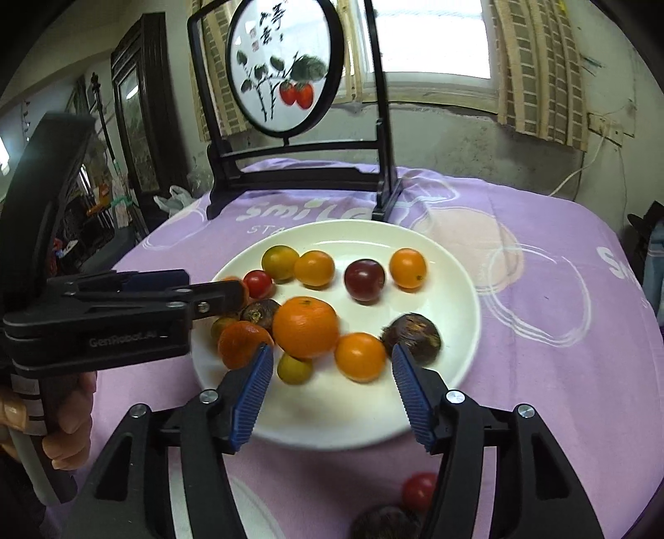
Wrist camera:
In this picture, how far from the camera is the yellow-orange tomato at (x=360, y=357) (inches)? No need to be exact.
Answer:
Approx. 6 in
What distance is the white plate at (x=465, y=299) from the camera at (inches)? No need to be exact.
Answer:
Approx. 8 in
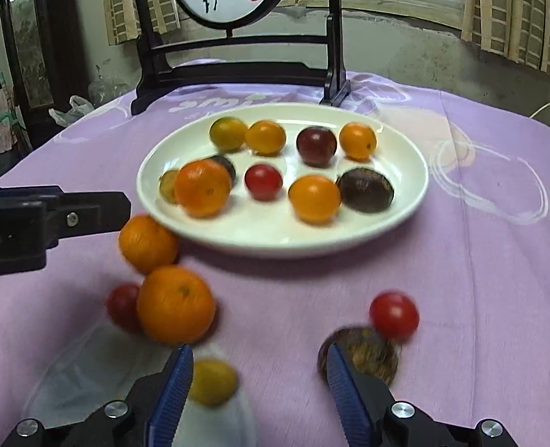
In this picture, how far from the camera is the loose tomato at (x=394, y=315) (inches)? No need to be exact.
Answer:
Approx. 6 in
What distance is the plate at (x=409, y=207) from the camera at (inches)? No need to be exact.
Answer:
Approx. 8 in
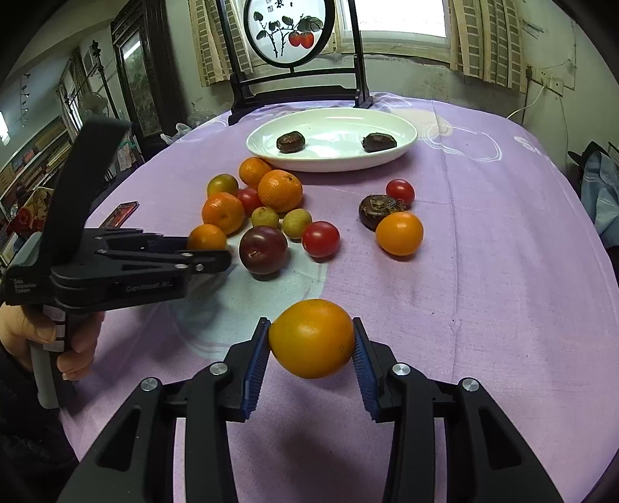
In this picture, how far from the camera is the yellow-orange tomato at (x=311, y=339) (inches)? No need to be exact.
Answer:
Approx. 4 in
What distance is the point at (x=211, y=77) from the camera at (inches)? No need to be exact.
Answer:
Approx. 36 in
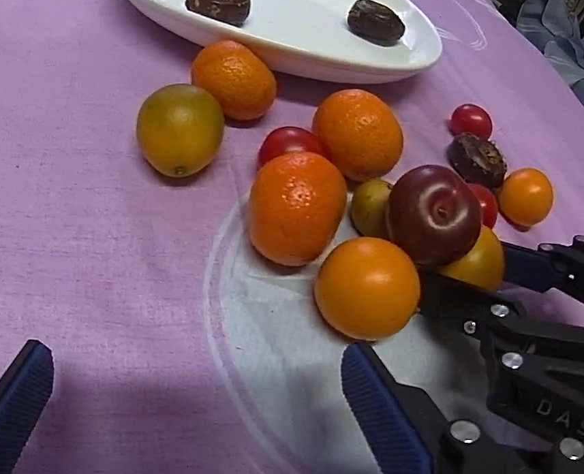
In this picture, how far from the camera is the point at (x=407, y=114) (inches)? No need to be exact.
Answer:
Approx. 10 in
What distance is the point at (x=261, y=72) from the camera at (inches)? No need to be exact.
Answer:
Approx. 7 in
